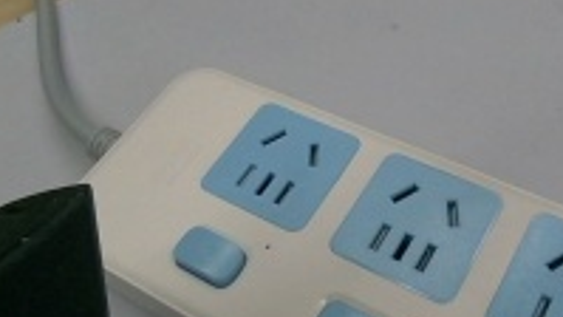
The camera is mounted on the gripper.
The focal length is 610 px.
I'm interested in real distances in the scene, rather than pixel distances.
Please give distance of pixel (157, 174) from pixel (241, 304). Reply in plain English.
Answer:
Measured point to point, pixel (157, 174) and pixel (241, 304) are 4.9 cm apart.
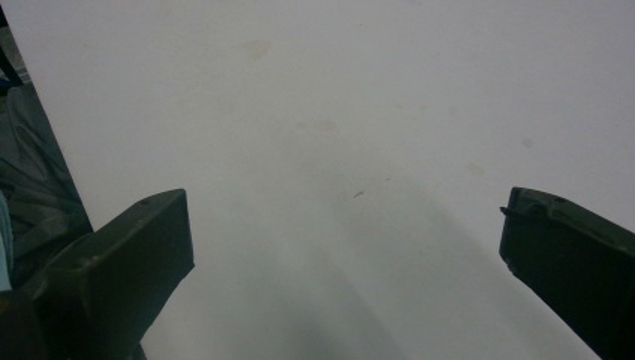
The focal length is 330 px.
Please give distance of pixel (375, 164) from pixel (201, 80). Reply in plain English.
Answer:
Measured point to point, pixel (375, 164) and pixel (201, 80) are 13.6 cm apart.
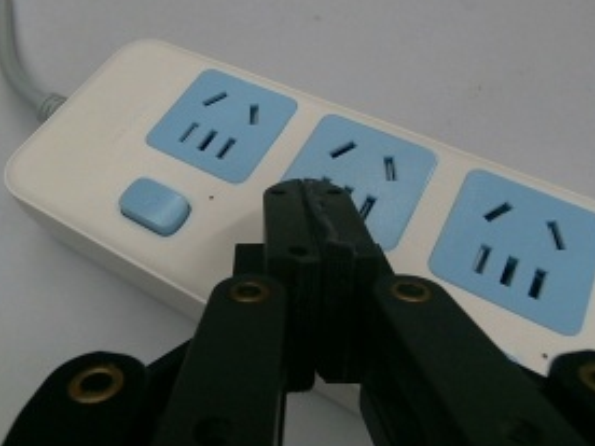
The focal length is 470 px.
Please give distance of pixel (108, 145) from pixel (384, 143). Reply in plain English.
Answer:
Measured point to point, pixel (108, 145) and pixel (384, 143) are 7.8 cm apart.
